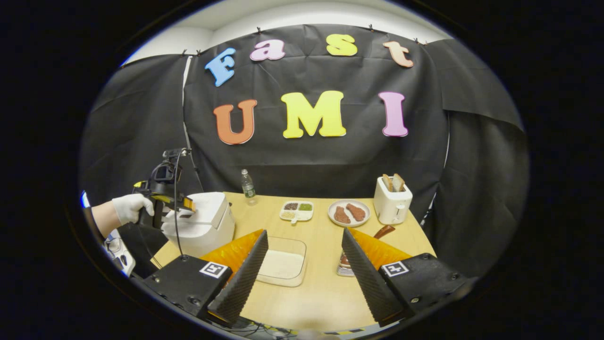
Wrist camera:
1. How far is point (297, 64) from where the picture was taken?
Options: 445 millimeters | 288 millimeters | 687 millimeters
687 millimeters
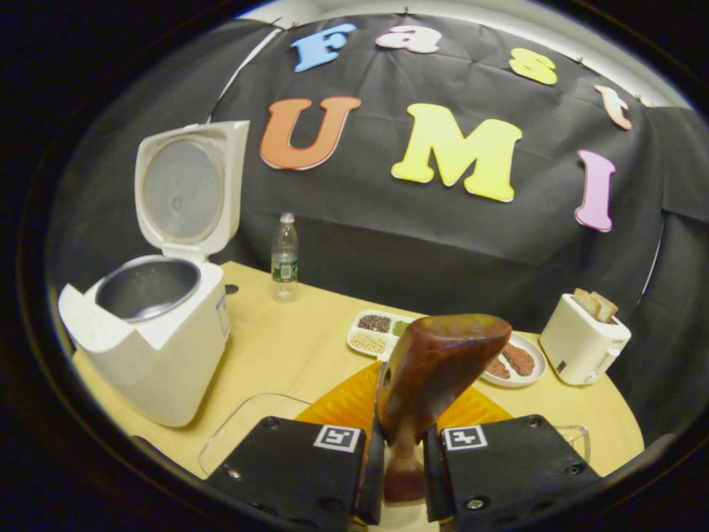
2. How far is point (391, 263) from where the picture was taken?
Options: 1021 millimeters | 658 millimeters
658 millimeters
